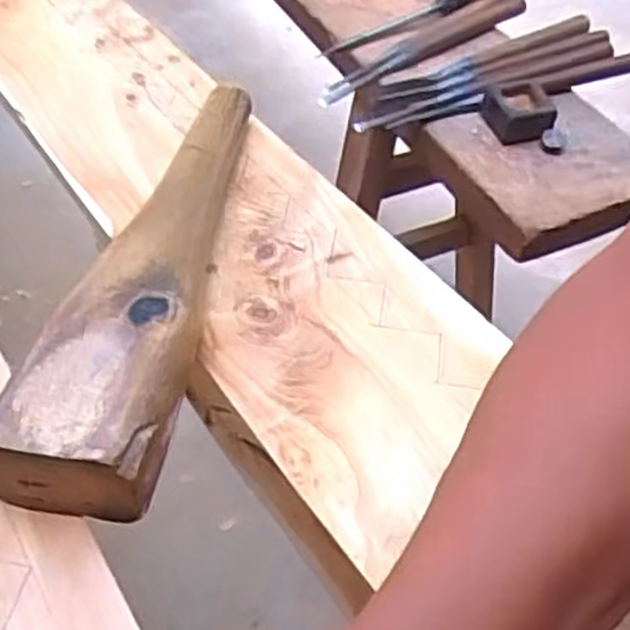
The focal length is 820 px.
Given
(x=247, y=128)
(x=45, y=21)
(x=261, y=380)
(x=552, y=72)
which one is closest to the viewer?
(x=261, y=380)

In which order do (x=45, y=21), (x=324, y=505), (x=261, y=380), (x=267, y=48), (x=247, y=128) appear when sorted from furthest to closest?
(x=267, y=48) → (x=45, y=21) → (x=247, y=128) → (x=261, y=380) → (x=324, y=505)

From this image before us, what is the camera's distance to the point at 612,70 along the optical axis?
743 millimetres

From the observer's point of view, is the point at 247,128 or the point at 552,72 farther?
the point at 552,72

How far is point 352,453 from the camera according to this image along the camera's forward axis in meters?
0.357

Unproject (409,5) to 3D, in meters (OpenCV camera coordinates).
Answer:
(0.095, -0.314, 0.832)

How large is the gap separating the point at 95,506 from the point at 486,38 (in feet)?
2.024

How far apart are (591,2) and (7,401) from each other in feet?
5.801

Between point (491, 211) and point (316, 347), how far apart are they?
0.941 feet

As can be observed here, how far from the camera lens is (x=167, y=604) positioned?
93.9 cm

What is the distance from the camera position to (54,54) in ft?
1.842

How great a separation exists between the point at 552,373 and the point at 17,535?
0.219 m

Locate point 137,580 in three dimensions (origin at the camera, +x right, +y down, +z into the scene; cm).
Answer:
(-20.5, 30.6, 95.0)

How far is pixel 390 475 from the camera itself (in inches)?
13.82

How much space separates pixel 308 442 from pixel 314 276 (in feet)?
0.329

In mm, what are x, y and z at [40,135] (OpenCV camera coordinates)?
(-167, -109, 500)

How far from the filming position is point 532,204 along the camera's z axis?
627mm

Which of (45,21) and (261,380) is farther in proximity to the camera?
(45,21)

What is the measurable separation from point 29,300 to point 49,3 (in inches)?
26.33

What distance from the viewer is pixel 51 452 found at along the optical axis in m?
0.302

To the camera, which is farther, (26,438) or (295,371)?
(295,371)

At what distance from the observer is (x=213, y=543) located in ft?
3.047

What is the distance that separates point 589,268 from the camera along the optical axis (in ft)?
0.902
